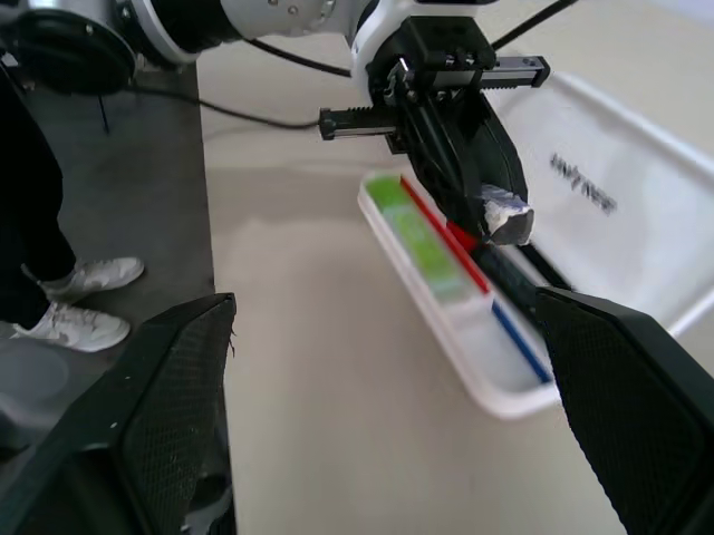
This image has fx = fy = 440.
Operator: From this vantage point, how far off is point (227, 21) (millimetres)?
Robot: approximately 248 mm
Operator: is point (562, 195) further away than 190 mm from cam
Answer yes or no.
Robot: yes
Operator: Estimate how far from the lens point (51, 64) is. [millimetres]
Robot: approximately 247 mm
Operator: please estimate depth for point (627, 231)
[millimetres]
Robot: approximately 243 mm
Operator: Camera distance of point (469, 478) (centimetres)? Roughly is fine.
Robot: approximately 21 cm
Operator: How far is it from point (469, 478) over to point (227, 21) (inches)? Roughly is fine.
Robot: approximately 11 in
